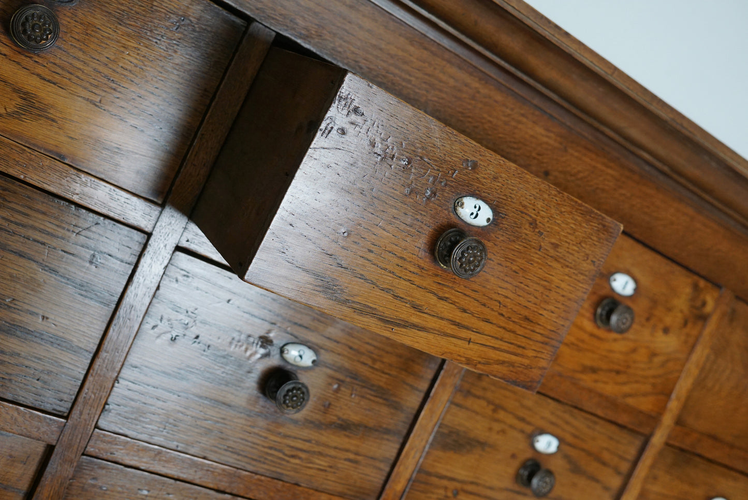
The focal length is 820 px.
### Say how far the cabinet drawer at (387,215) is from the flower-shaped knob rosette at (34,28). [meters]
Roughly 0.230 meters

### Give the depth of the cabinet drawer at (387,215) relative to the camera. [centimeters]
Roughly 44.8 centimeters

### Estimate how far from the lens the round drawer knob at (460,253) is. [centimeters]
Roughly 45.9 centimeters

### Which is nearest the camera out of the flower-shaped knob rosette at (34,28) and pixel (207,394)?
The flower-shaped knob rosette at (34,28)

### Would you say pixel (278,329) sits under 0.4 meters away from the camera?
No

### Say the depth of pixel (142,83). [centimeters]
Roughly 50.5 centimeters

